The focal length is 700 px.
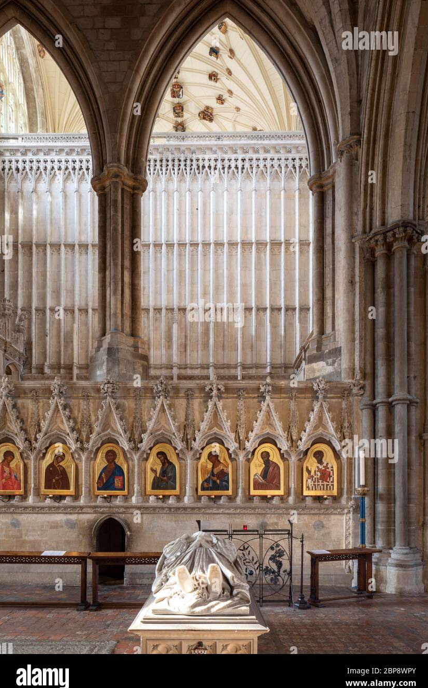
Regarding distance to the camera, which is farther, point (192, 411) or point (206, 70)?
point (206, 70)

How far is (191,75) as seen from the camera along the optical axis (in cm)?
2644

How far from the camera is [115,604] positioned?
9.05 m

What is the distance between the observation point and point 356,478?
1123 centimetres

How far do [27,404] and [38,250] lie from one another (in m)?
10.7

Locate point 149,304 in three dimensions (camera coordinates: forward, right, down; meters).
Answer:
(21.12, -1.96, -1.21)

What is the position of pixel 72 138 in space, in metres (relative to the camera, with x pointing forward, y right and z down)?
(20.76, -4.21, -6.11)

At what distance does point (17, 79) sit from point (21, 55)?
786 mm

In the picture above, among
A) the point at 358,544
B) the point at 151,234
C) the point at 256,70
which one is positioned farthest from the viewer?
the point at 256,70

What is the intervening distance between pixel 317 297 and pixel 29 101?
624 inches

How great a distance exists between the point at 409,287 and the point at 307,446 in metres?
3.02

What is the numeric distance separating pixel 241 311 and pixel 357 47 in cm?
1018

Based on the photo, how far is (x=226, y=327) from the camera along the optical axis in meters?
21.1

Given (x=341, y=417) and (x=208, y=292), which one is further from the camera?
(x=208, y=292)

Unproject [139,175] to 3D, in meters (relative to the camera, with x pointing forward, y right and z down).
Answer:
(13.30, -1.42, -3.20)

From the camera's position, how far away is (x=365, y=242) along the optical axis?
1158cm

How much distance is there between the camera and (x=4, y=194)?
2100 cm

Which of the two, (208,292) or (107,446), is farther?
(208,292)

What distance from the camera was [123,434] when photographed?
37.0 feet

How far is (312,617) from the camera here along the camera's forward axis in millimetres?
8597

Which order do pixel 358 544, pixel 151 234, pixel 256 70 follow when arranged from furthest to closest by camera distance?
pixel 256 70
pixel 151 234
pixel 358 544

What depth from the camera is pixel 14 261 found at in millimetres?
21200
